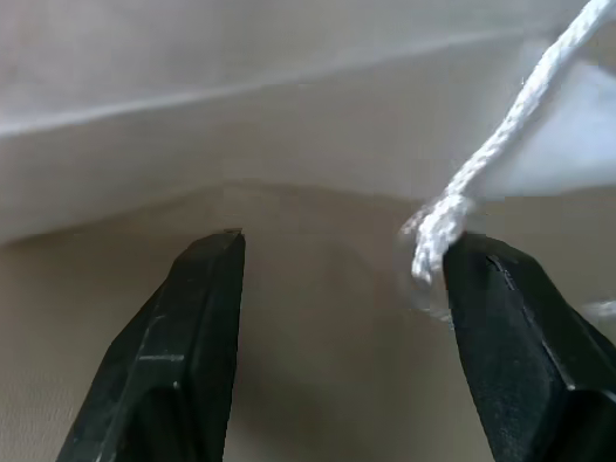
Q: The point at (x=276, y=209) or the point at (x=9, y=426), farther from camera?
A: point at (x=276, y=209)
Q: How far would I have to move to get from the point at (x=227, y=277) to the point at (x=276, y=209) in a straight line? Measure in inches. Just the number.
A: 1.1
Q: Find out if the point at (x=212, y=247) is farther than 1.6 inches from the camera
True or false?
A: true
